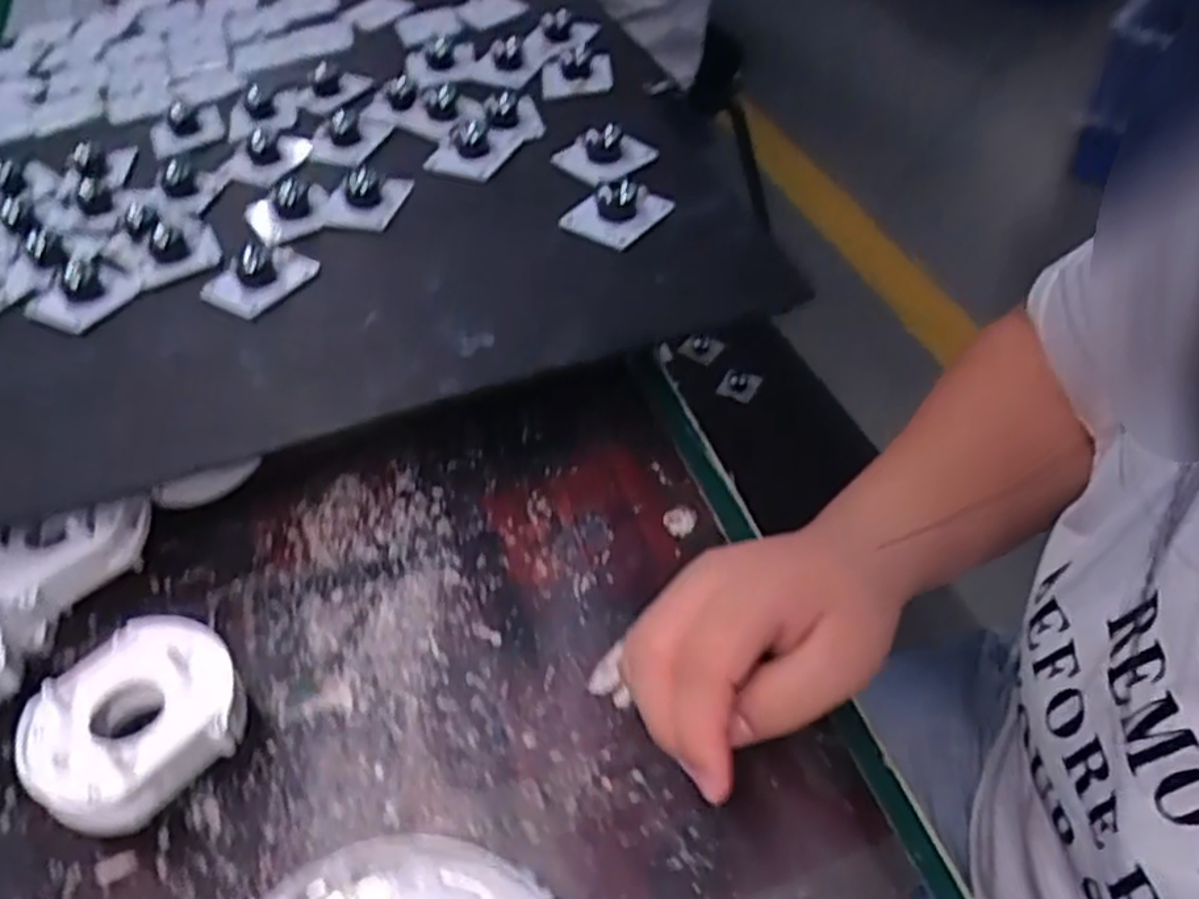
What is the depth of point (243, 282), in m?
0.42
